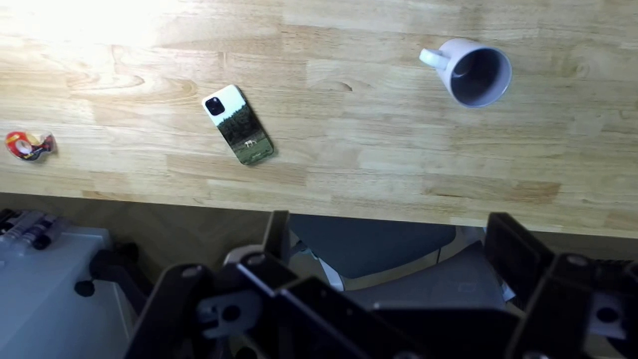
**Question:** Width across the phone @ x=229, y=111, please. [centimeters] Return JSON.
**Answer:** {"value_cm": 7.3}

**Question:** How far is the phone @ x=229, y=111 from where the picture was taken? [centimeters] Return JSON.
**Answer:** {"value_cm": 66.8}

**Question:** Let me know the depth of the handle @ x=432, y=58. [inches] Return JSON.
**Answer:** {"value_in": 20.5}

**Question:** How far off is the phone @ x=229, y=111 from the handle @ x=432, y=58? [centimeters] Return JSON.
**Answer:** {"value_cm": 36.1}

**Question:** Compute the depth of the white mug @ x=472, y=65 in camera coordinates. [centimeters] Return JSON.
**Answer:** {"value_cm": 61.0}

